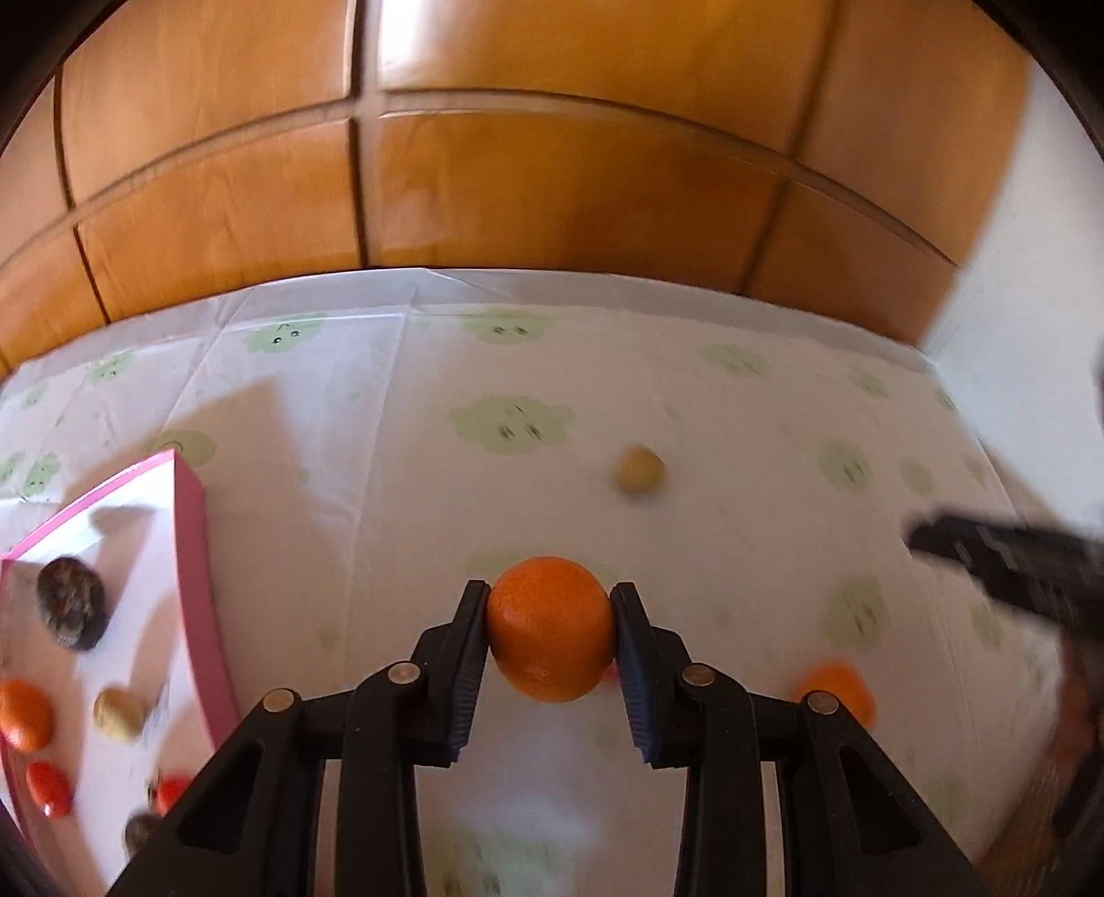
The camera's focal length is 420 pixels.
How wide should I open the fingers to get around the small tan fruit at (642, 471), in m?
0.025 m
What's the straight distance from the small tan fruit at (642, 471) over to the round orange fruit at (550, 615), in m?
0.125 m
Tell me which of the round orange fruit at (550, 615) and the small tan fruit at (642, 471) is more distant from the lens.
The small tan fruit
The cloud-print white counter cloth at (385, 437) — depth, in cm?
21.5 cm
